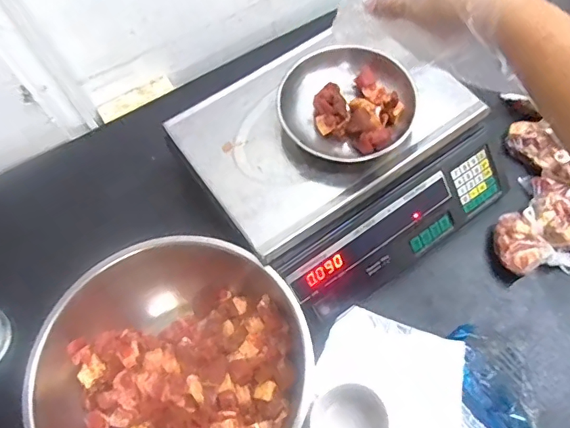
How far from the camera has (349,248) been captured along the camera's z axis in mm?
572

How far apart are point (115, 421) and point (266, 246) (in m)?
0.255

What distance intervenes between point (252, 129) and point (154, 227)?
0.229 meters

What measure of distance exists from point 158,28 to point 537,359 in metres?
0.687

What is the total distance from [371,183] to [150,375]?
13.31 inches

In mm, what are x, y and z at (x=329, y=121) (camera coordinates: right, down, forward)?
(53, -107, 570)

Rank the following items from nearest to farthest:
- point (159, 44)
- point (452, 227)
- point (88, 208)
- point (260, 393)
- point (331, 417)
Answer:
point (331, 417) < point (260, 393) < point (452, 227) < point (88, 208) < point (159, 44)

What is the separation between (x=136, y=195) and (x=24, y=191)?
0.135m

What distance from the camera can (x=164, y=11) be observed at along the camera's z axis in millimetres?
729

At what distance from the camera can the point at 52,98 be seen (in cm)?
73.8

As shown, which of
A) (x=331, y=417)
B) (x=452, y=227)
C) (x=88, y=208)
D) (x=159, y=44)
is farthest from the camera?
(x=159, y=44)

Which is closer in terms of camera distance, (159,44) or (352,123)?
(352,123)

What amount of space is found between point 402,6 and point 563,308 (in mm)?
422

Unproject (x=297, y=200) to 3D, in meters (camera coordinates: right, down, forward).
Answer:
(0.016, -0.015, 0.560)

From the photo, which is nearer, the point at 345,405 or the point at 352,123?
the point at 345,405

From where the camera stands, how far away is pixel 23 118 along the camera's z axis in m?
0.694

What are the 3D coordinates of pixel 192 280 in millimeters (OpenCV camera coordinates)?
(-116, 86, 626)

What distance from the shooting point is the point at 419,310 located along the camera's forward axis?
584 millimetres

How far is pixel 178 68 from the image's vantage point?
31.77 inches

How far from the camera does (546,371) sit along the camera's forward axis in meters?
0.548

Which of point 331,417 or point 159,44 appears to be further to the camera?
point 159,44

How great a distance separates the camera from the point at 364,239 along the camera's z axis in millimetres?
578

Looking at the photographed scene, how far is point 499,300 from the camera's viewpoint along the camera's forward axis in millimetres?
587
